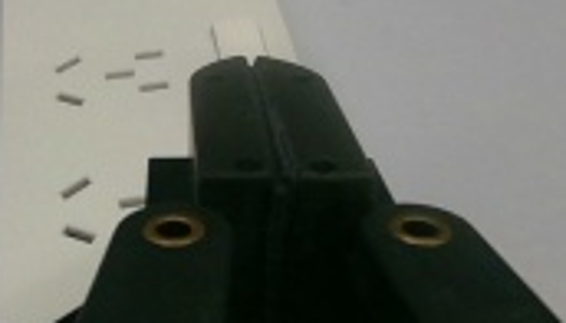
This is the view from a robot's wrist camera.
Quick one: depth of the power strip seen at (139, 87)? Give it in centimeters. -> 19.7 centimeters
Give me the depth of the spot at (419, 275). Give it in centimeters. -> 7.3 centimeters
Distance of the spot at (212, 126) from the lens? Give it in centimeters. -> 9.7 centimeters
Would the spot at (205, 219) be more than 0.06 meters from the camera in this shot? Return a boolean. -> true
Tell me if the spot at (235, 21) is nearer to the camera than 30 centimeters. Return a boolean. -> true
